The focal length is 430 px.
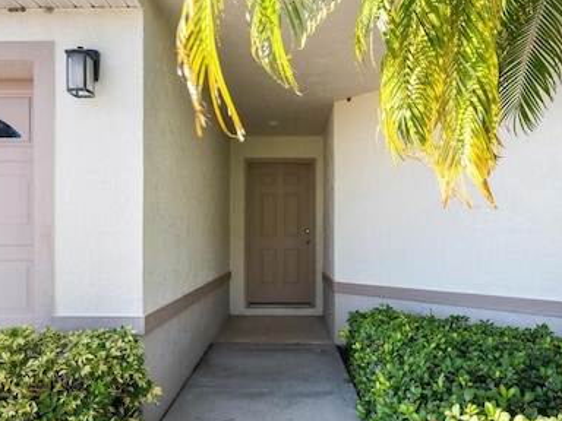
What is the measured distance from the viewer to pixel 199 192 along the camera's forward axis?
4.71 meters

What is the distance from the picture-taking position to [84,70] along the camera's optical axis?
2.78 metres

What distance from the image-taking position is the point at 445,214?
428 centimetres

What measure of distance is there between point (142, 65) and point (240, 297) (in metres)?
4.59

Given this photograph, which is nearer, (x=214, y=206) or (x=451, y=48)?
(x=451, y=48)

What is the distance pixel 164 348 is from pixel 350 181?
9.29ft

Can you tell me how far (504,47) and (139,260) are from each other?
2570 millimetres

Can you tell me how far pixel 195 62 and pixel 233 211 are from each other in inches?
214

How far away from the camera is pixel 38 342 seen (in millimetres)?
2491

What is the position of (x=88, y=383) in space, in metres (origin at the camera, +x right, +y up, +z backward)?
(-1.03, -0.93, -2.27)

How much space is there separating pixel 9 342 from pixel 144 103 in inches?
66.2

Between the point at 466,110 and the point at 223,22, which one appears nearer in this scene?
the point at 466,110

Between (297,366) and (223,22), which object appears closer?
(223,22)

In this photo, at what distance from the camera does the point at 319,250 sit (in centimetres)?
675

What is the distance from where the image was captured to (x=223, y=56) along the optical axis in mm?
3884

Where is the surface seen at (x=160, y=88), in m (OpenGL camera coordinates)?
(-0.91, 0.92, -3.33)

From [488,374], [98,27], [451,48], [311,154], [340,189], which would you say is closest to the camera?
[451,48]

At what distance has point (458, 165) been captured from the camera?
2062 mm

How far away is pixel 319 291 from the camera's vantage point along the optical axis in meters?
6.76

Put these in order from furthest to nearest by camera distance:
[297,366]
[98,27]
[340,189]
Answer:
1. [340,189]
2. [297,366]
3. [98,27]

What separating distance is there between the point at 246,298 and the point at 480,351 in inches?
184

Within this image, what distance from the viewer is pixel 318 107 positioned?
17.8ft

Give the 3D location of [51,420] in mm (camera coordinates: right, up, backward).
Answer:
(-1173, -1080, -2166)
